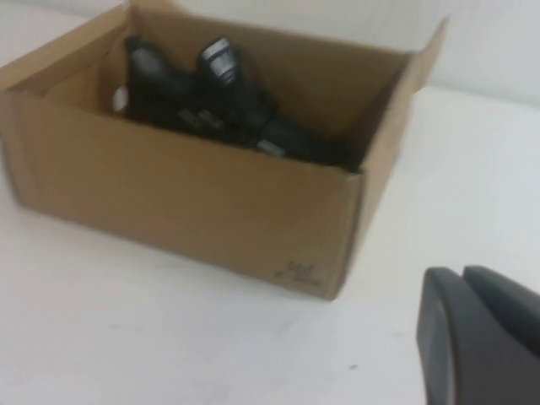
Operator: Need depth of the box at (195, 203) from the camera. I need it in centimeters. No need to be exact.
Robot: 38
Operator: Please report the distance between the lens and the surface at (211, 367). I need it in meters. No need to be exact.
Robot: 0.35
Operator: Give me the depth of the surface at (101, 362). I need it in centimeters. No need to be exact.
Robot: 36
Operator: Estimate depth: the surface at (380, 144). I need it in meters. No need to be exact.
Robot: 0.35
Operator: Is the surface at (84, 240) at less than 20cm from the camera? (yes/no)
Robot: no
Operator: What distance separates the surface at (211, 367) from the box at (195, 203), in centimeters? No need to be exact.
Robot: 12
